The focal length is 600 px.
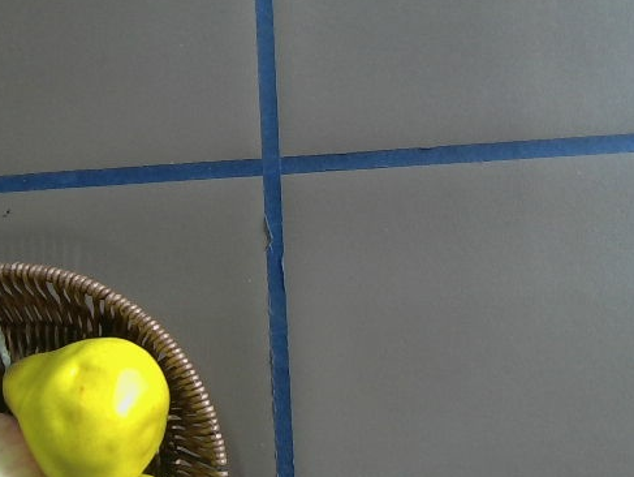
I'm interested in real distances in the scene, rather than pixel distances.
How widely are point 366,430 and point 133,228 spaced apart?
0.18 m

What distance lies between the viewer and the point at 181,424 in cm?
32.1

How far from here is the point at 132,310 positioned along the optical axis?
0.30 metres

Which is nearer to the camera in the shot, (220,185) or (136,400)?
(136,400)

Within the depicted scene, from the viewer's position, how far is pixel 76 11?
360 millimetres

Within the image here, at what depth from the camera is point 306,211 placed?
13.60 inches

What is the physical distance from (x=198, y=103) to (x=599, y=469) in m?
0.31

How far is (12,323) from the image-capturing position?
34.0 cm

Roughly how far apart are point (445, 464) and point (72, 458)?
0.648 feet

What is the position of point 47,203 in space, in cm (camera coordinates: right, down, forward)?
(-15.9, -2.0, 35.6)

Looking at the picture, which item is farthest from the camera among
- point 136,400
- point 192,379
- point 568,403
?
point 568,403

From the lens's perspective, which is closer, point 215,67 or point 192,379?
point 192,379

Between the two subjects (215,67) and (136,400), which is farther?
(215,67)

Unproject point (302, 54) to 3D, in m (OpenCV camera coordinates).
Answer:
(-0.008, -0.105, 0.349)

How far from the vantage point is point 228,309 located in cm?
34.6

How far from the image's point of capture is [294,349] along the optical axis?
343 millimetres

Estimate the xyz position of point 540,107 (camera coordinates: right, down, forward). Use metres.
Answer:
(0.125, -0.073, 0.339)

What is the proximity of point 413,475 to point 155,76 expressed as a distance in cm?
27.3

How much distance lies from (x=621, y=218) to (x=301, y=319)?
187 mm

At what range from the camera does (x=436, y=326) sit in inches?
13.33

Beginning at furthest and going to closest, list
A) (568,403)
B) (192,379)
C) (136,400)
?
1. (568,403)
2. (192,379)
3. (136,400)

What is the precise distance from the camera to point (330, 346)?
0.34 meters

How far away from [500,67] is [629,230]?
11.5 cm
